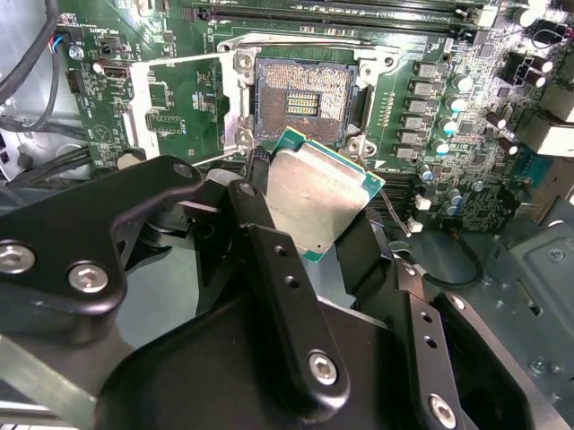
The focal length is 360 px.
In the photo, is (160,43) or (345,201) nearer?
(345,201)

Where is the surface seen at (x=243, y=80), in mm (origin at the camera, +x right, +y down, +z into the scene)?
(-25, -77, 208)

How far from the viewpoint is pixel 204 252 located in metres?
0.114

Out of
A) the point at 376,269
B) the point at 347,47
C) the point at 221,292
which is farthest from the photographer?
the point at 347,47

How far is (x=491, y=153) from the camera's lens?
236 mm

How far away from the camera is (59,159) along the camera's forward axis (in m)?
0.256

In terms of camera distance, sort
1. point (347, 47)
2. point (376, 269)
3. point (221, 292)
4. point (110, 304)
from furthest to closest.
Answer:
1. point (347, 47)
2. point (376, 269)
3. point (221, 292)
4. point (110, 304)

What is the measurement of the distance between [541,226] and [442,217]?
62 millimetres

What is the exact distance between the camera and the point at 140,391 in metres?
0.054

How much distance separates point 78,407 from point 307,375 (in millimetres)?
38

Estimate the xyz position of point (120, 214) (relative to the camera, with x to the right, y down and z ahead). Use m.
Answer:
(-0.038, 0.001, 0.082)

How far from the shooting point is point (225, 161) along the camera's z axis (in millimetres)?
243

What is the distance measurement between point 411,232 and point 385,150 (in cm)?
6.3

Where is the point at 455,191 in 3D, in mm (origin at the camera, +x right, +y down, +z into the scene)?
(121, -15, 252)

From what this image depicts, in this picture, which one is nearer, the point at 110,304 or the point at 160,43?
the point at 110,304

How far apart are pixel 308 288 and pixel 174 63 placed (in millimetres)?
179

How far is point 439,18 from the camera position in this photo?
0.187 metres

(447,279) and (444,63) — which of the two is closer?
(444,63)

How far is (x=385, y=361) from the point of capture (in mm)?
81

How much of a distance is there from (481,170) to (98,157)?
0.265 meters

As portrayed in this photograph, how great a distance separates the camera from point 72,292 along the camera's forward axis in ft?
0.199

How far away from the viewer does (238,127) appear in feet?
0.728

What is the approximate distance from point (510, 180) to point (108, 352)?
10.53 inches
